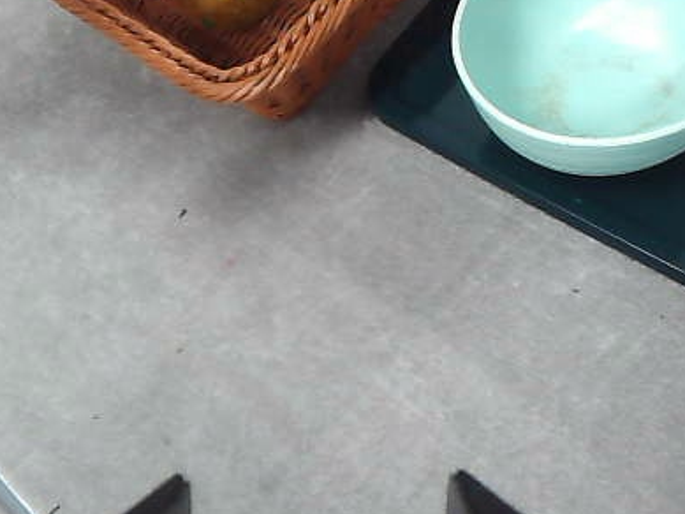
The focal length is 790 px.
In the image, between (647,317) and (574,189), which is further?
(574,189)

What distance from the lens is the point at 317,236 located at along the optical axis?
383 millimetres

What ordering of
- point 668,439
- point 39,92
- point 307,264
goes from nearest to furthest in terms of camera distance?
point 668,439
point 307,264
point 39,92

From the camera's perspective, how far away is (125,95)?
461 millimetres

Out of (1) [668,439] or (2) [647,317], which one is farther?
(2) [647,317]

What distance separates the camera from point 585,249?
1.138 ft

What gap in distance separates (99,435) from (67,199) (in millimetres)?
142

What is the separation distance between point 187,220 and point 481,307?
15.9 cm

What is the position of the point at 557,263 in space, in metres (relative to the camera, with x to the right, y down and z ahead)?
(0.093, 0.003, 0.347)

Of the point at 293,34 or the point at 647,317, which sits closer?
the point at 647,317

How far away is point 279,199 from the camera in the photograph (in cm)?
39.9

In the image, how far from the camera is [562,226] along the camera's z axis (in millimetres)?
355

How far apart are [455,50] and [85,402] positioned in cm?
23.1

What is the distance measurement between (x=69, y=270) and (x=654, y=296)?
0.927ft

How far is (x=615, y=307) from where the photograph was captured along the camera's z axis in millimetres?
331

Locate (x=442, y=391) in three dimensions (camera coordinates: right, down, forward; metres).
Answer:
(0.042, 0.057, 0.331)

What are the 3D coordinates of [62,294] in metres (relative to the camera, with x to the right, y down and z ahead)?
(-0.145, 0.020, 0.405)

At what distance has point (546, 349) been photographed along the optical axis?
329 mm

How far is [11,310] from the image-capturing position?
40.9cm

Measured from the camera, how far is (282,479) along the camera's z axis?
1.080 ft

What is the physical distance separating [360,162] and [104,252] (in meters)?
0.141

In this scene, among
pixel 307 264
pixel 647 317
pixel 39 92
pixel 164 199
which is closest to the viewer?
pixel 647 317

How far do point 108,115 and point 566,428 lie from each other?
1.000ft
